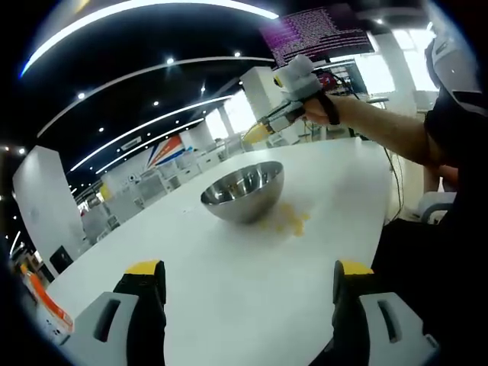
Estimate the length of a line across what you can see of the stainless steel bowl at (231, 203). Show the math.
Real span ≈ 15.4 cm
Edge pixels: (211, 212), (284, 176)
Apparent span = √((284 - 211)² + (212 - 176)²) = 81 px
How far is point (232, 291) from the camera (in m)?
0.193
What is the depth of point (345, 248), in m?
0.184
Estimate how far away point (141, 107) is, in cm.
323.6
